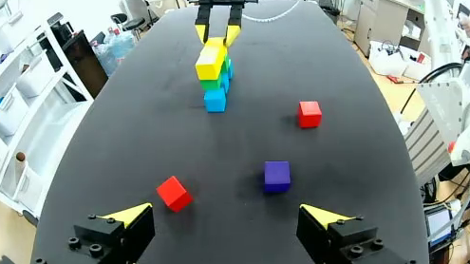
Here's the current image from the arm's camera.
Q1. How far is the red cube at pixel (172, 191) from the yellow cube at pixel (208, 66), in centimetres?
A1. Looks like 18.6cm.

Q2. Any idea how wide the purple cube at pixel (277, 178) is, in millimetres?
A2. Close to 31mm.

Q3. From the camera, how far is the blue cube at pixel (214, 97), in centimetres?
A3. The depth is 32.5cm.

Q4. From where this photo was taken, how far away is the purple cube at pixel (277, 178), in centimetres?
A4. 22.9cm.

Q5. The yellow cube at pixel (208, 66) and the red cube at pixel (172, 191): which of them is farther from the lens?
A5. The farther one is the yellow cube.

